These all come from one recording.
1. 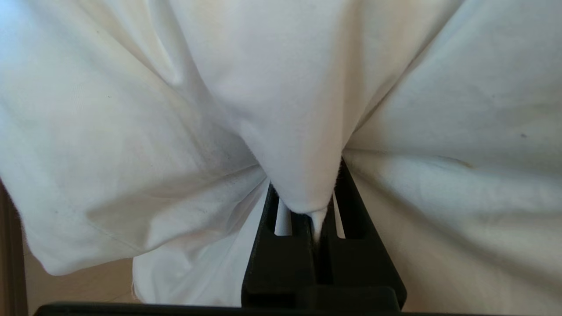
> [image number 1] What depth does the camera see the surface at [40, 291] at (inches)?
Estimated at 26 inches.
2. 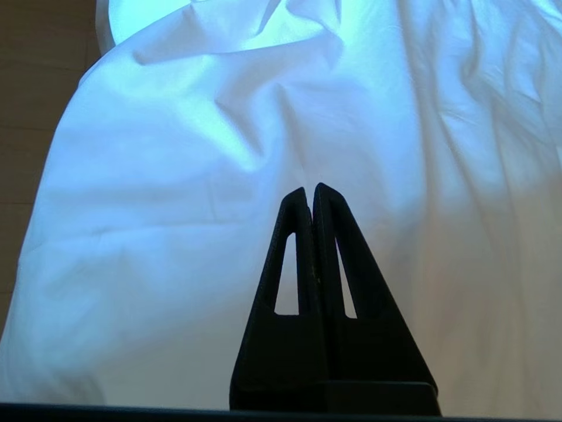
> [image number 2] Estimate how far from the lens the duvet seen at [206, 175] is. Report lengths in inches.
It's about 10 inches away.
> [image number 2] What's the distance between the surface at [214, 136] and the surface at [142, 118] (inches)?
Around 2 inches.
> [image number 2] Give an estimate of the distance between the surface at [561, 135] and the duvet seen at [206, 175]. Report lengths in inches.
Just about 18 inches.
